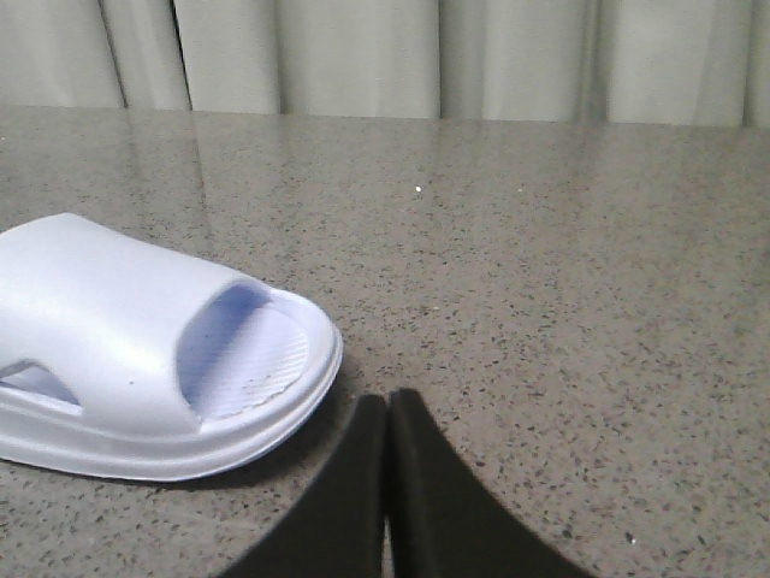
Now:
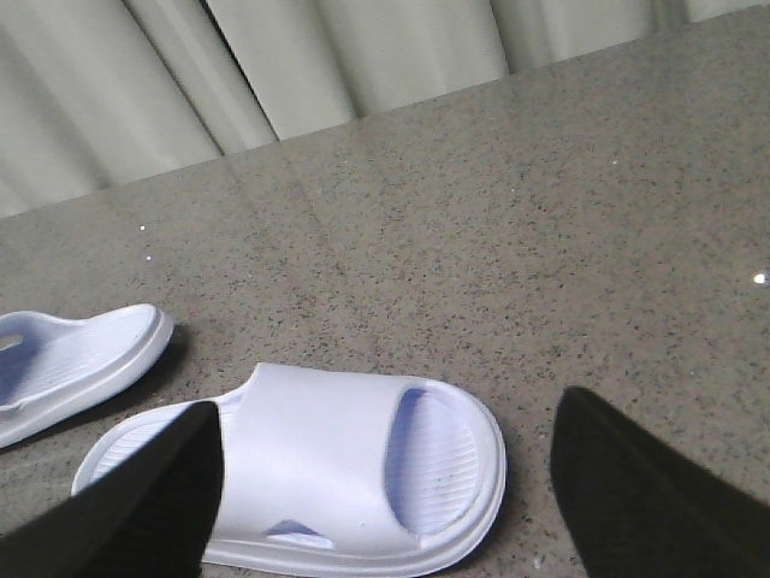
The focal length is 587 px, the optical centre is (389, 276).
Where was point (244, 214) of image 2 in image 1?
[126, 151]
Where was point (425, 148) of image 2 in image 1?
[341, 145]
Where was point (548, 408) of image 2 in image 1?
[400, 353]
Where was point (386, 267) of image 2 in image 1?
[266, 217]
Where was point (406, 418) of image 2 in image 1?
[234, 316]
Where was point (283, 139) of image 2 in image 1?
[197, 109]
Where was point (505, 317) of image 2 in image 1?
[380, 276]
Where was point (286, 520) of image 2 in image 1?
[28, 362]
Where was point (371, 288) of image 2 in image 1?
[241, 229]
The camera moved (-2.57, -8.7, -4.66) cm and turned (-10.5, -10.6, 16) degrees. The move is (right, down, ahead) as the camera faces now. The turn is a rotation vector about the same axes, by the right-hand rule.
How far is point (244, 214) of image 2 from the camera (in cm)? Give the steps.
Match in image 1: (126, 151)
Lens distortion: small
With the camera's turn undone = (126, 151) rotated by (10.5, 10.6, -16) degrees = (200, 110)
Shift in y = 110 − 214 = -104 px
Pixels from centre = 110 − 276 = -166 px
Depth = (focal length × move down − pixels from centre × move ahead) ÷ shift = (587 × (-8.7) − (-166) × (-4.66)) ÷ (-104) = (-5106.9 − 773.56) ÷ (-104) = -5880.46 ÷ (-104) = 56.5 cm
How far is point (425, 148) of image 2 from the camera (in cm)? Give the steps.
Match in image 1: (341, 145)
Lens distortion: small
With the camera's turn undone = (341, 145) rotated by (10.5, 10.6, -16) degrees = (397, 32)
Shift in y = 32 − 148 = -116 px
Pixels from centre = 32 − 276 = -244 px
Depth = (focal length × move down − pixels from centre × move ahead) ÷ shift = (587 × (-8.7) − (-244) × (-4.66)) ÷ (-116) = (-5106.9 − 1137.04) ÷ (-116) = -6243.94 ÷ (-116) = 53.8 cm
